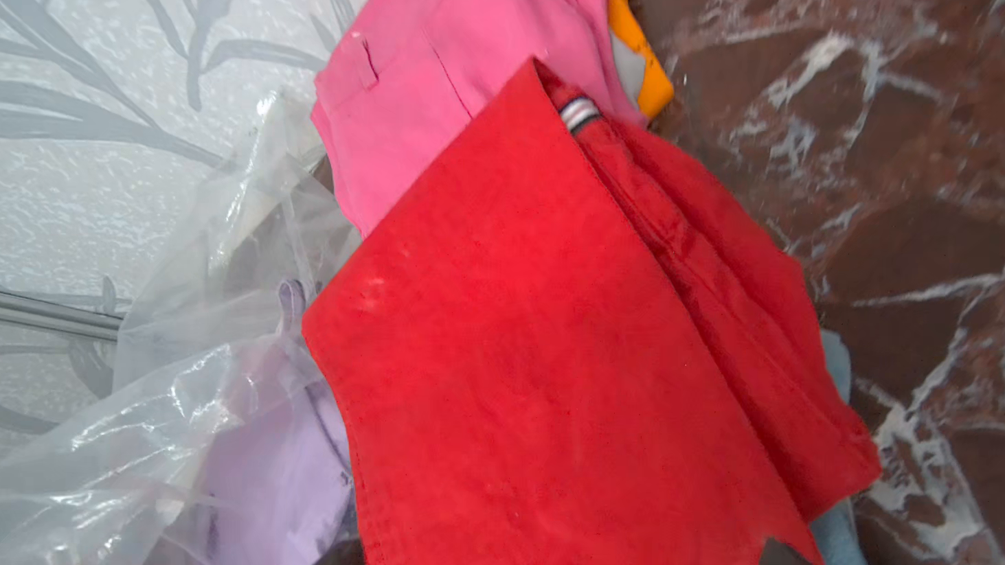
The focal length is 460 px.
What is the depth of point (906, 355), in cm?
22.0
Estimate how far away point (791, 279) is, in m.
0.193
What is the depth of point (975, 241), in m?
0.217
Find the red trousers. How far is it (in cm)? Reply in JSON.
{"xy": [554, 347], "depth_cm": 22.3}
